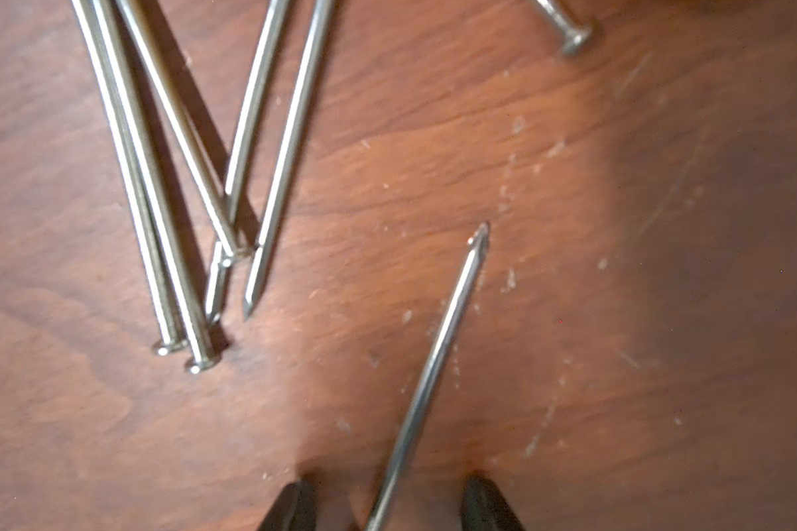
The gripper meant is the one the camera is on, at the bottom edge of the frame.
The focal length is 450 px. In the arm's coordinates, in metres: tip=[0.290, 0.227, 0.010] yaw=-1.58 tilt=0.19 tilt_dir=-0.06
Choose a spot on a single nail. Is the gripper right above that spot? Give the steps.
Single nail: pixel (425, 396)
Spot straight below the gripper: (395, 510)
Gap right in the picture ≈ 0.005 m
Gap up in the picture ≈ 0.026 m
Picture right, in the arm's axes = (cos(yaw), sin(yaw)) = (cos(-1.58), sin(-1.58)) = (-0.009, -1.000)
Picture up, in the arm's axes = (-sin(yaw), cos(yaw)) = (1.000, -0.009)
Move = gap right × picture right + gap up × picture up = 0.005 × (-0.009, -1.000) + 0.026 × (1.000, -0.009) = (0.026, -0.005) m
New position = tip + move = (0.290, 0.227) + (0.026, -0.005) = (0.316, 0.222) m
Distance to move = √(0.026² + (-0.005)²) = 0.026 m
Lined up (within 0.02 m)? 0.026 ≥ 0.02, so no
